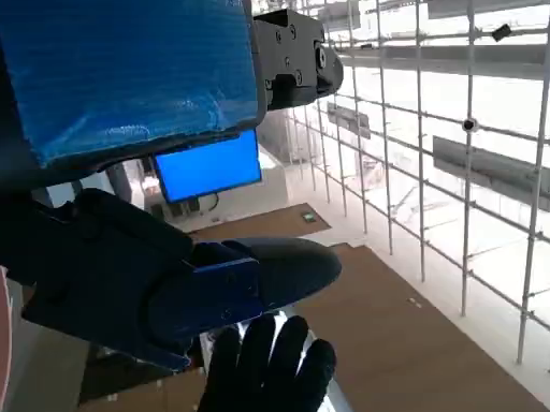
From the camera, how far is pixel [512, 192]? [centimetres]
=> 294.5 centimetres from the camera.
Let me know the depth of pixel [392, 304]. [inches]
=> Close to 122.7 inches.
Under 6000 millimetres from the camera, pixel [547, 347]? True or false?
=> True
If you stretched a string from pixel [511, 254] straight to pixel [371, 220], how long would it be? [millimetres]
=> That's roughly 1640 millimetres.
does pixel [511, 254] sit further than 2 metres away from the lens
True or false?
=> True
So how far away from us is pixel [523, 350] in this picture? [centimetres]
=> I'd estimate 272.1 centimetres.
